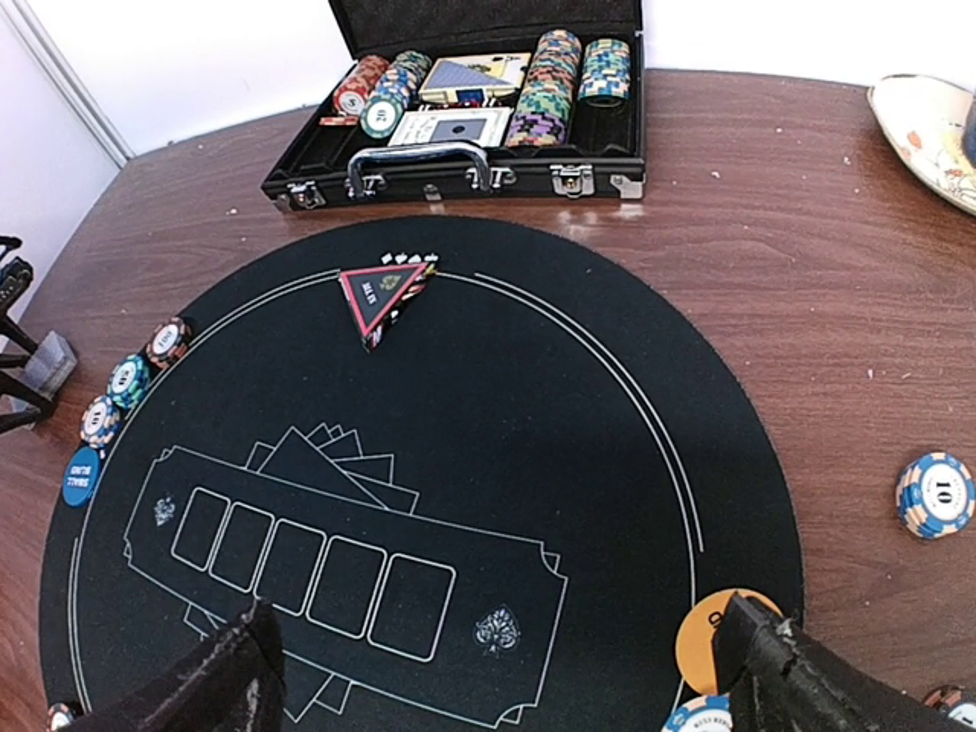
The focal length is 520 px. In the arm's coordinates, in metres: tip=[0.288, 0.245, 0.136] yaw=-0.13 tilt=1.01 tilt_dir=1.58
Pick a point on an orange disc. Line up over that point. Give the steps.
Orange disc: pixel (693, 647)
Spot straight below the gripper: (569, 651)
Error right in the image ≈ 0.051 m
Error up in the image ≈ -0.004 m
Image right, in the arm's axes = (cos(yaw), sin(yaw)) = (cos(-0.13), sin(-0.13)) = (0.992, -0.130)
Image up, in the arm's axes = (-sin(yaw), cos(yaw)) = (0.130, 0.992)
Move = error right × image right + error up × image up = 0.051 × (0.992, -0.130) + (-0.004) × (0.130, 0.992) = (0.050, -0.011) m
Target = tip + move = (0.288, 0.245) + (0.050, -0.011) = (0.338, 0.234) m
Distance to move = √(0.050² + (-0.011)²) = 0.051 m
Already lined up (within 0.02 m)? 0.051 ≥ 0.02, so no
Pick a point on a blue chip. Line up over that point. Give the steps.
Blue chip: pixel (83, 471)
Spot straight below the gripper: (569, 651)
Error right in the image ≈ -0.347 m
Error up in the image ≈ 0.093 m
Image right, in the arm's axes = (cos(yaw), sin(yaw)) = (cos(-0.13), sin(-0.13)) = (0.992, -0.130)
Image up, in the arm's axes = (-sin(yaw), cos(yaw)) = (0.130, 0.992)
Move = error right × image right + error up × image up = -0.347 × (0.992, -0.130) + 0.093 × (0.130, 0.992) = (-0.332, 0.137) m
Target = tip + move = (0.288, 0.245) + (-0.332, 0.137) = (-0.044, 0.382) m
Distance to move = √((-0.332)² + 0.137²) = 0.359 m
Already lined up (within 0.02 m)? 0.359 ≥ 0.02, so no
